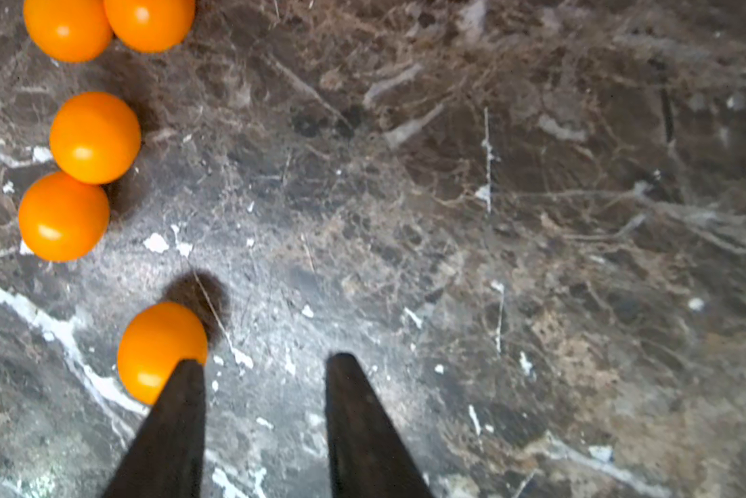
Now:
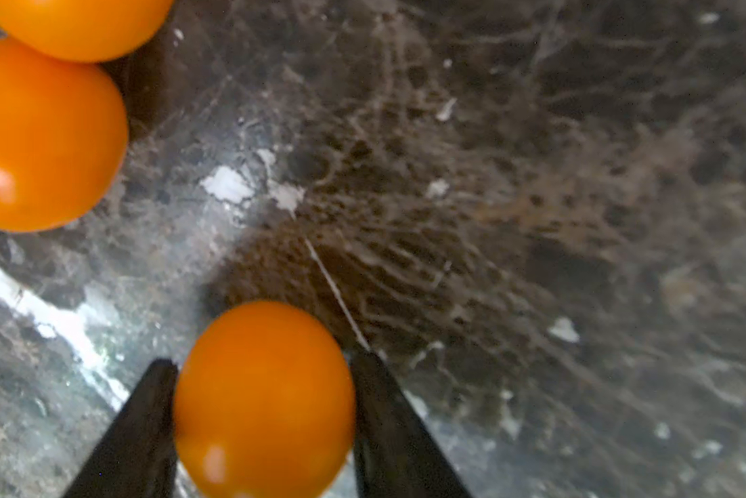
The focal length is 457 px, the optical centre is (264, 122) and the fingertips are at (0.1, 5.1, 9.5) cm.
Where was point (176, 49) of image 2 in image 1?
[135, 177]
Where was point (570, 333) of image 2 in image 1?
[310, 312]
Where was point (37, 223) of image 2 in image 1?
[65, 256]
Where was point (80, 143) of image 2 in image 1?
[89, 219]
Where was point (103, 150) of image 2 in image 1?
[98, 223]
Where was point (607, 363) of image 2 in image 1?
[327, 327]
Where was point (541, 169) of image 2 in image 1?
[289, 232]
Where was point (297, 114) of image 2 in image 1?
[189, 208]
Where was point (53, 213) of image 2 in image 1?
[74, 251]
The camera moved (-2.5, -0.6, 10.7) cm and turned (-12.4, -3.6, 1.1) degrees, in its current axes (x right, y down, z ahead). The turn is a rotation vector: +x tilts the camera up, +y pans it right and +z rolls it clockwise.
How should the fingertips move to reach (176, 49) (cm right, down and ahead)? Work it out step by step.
In image 1: (135, 177)
Lens distortion: small, but non-square pixels can throw off triangulation
Depth ≈ 9.0 cm
Right of the camera = (x − centre x) × depth / focal length = (176 − 264) × 9.0 / 457 = -1.7 cm
Down from the camera = (y − centre y) × depth / focal length = (49 − 122) × 9.0 / 457 = -1.4 cm
Offset = (right, down, depth) − fingertips = (-1.7, -1.4, 9.0) − (0.1, 5.1, 9.5) = (-1.8, -6.5, -0.5) cm
If I closed now, would that point be between the fingertips? no
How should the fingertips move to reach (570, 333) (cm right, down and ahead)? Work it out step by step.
In image 1: (310, 312)
Lens distortion: small
Corrected for the turn = (310, 312) rotated by (12.4, 3.6, -1.1) degrees = (338, 204)
Disparity in x = 338 − 570 = -232 px
Pixels from centre = 338 − 264 = 74 px
Depth = (focal length × move right − pixels from centre × move ahead) / disparity = (457 × (-2.5) − 74 × 10.7) / (-232) = (-1142.5 − 791.8) / (-232) = -1934.3 / (-232) = 8.3 cm
Right of the camera ≈ 5.6 cm
Down from the camera ≈ 3.6 cm
Offset = (right, down, depth) − fingertips = (5.6, 3.6, 8.3) − (0.1, 5.1, 9.5) = (5.5, -1.5, -1.2) cm
If I closed now, would that point be between the fingertips? no
